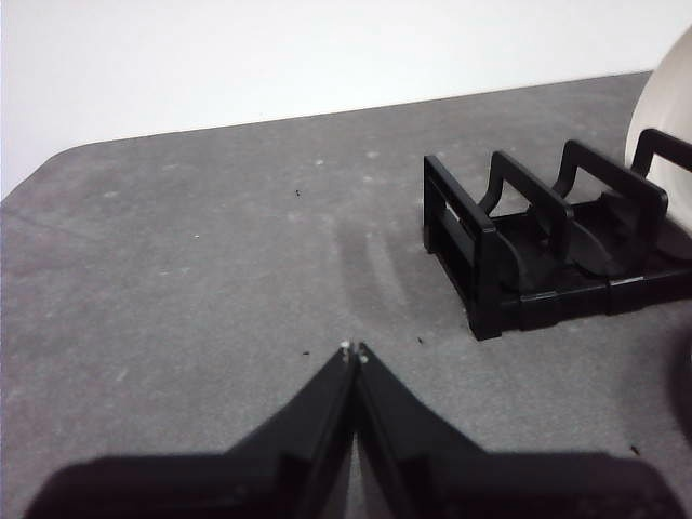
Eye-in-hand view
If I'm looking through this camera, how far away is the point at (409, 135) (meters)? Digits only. 0.625
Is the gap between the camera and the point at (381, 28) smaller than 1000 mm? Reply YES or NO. YES
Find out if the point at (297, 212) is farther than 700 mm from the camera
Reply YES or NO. NO
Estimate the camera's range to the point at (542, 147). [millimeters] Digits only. 555
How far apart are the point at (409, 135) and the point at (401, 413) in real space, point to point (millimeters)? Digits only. 570
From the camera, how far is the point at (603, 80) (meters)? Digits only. 0.748
